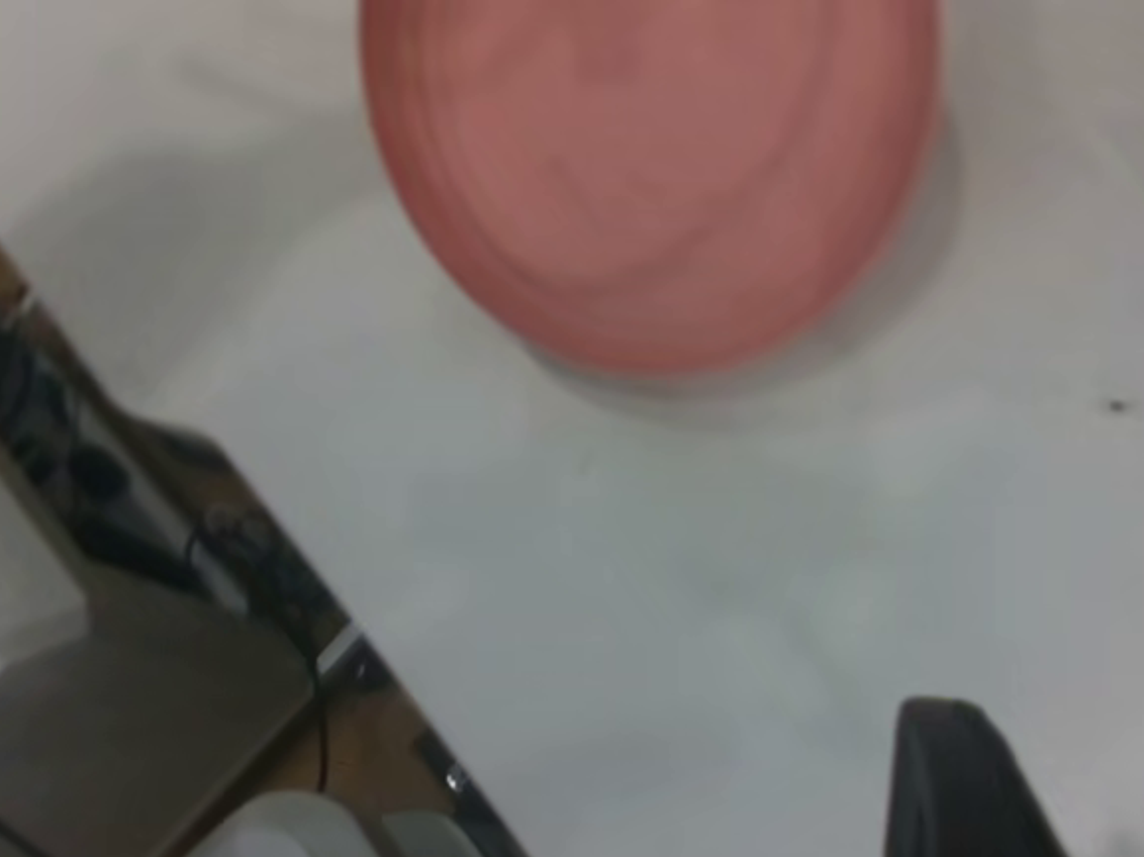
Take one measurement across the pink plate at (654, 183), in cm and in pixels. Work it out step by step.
Real size ≈ 19.1 cm
Opposite edges: (396, 187), (909, 187)
Size in the image = 909 - 396 = 513 px
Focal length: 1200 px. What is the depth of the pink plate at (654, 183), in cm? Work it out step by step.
Distance from the camera = focal length * real size / size in the image = 1200 * 19.1 / 513 = 44.7 cm
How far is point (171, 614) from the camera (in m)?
1.337
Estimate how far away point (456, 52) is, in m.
0.485
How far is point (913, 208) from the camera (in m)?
0.433
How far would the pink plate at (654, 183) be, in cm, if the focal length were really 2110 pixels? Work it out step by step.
Distance from the camera = focal length * real size / size in the image = 2110 * 19.1 / 513 = 78.6 cm
